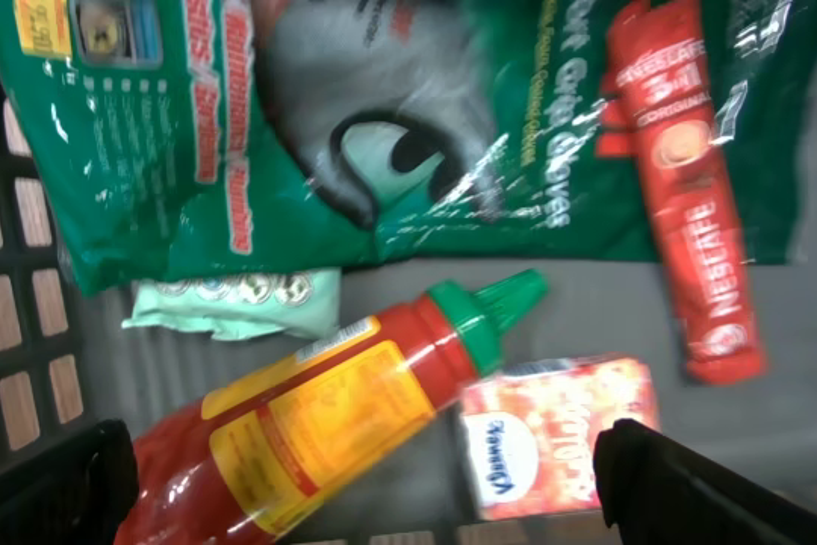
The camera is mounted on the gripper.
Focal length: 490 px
1. If a robot sorting these two by position mixed up its rule and ordered them left-to-right instead of right-to-left, which comes first, the green plastic lid or the sauce bottle located at (x=253, y=454)?
the sauce bottle
2. Suppose the picture is rotated 180 degrees. Which side of the gripper would the green plastic lid then be on, right or left?
left
3. Trimming the image upward from its lower edge, which of the sauce bottle located at (x=253, y=454) or the green plastic lid is the first to be trimmed off?
the sauce bottle
4. Taking image rows numbered from the top, is the row of the sauce bottle located at (x=253, y=454) minus the row of the green plastic lid negative or positive?
positive
